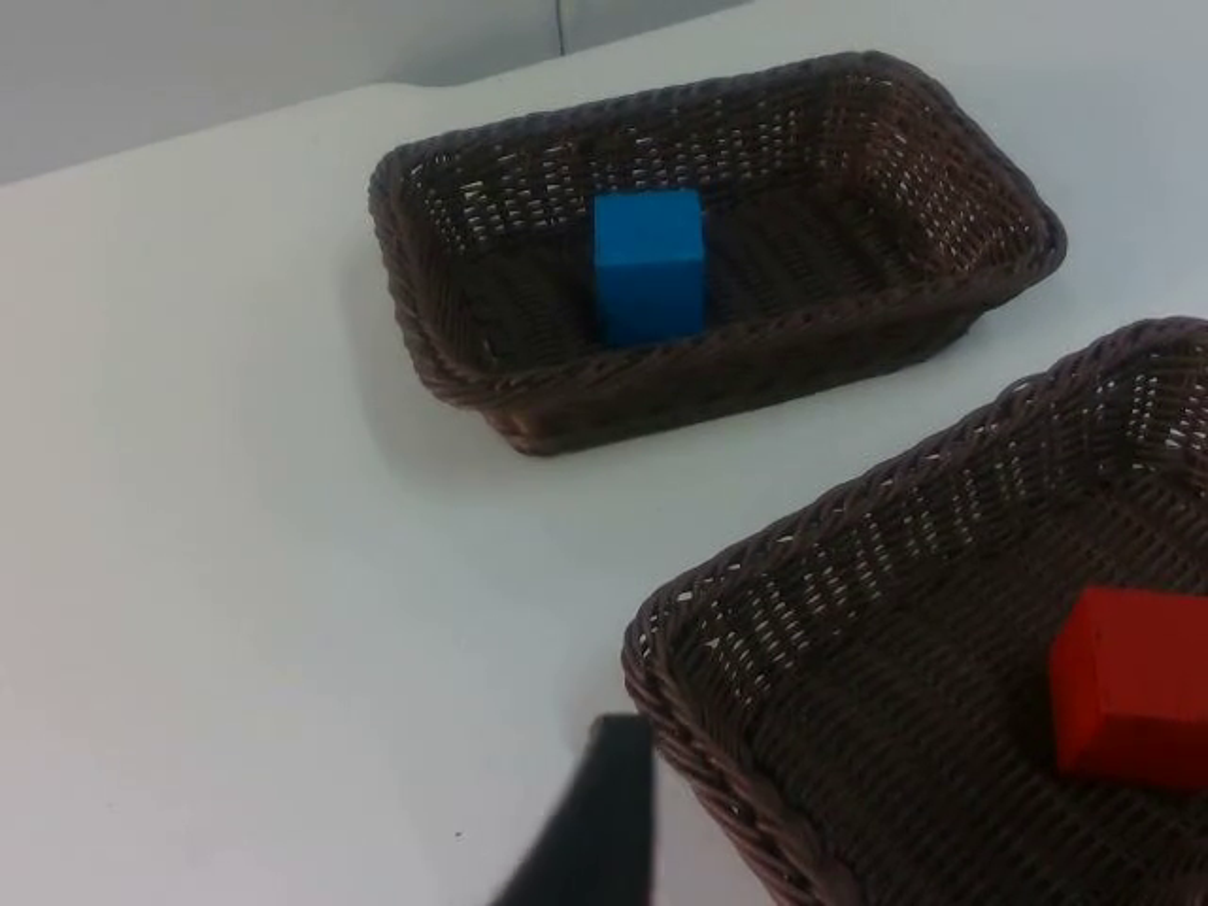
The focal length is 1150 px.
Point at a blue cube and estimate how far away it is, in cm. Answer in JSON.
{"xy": [652, 265], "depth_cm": 51.5}
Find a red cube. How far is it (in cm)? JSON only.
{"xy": [1133, 686], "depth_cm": 37.5}
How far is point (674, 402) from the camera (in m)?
0.516
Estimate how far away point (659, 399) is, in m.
0.509
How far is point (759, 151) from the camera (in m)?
0.620
